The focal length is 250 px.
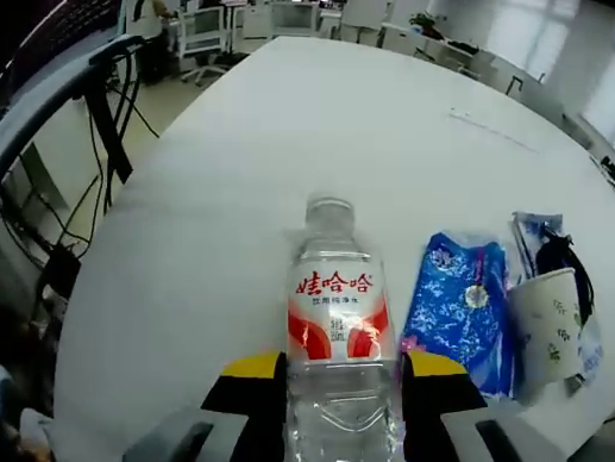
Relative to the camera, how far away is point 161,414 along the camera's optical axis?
0.358 feet

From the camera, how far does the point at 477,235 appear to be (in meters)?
0.209

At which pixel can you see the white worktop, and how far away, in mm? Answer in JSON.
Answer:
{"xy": [312, 138], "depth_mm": 281}

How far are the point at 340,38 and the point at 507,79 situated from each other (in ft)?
7.181

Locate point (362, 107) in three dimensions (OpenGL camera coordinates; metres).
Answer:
(0.079, 0.192, -0.350)

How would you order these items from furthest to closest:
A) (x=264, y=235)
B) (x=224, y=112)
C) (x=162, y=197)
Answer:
(x=224, y=112) → (x=162, y=197) → (x=264, y=235)

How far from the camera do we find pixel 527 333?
0.116 m

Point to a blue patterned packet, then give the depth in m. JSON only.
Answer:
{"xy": [464, 323], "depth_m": 0.144}

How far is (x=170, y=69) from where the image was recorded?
2.425 m

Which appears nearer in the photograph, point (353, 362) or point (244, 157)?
point (353, 362)

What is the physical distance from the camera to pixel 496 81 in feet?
6.700

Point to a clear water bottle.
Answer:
[336, 329]

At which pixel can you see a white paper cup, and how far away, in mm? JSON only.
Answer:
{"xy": [546, 331], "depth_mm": 102}

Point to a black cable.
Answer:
(558, 253)

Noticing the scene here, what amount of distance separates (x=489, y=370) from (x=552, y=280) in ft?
0.260

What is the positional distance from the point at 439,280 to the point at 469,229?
85mm

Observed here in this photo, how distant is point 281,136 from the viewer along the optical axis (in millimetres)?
281

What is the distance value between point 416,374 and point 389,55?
0.926m

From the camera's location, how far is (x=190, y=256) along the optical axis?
0.180 metres

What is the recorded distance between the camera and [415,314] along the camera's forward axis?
0.509 feet

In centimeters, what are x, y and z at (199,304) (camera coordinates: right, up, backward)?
(-7.7, -4.9, -15.8)

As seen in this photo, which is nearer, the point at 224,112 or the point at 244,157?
the point at 244,157
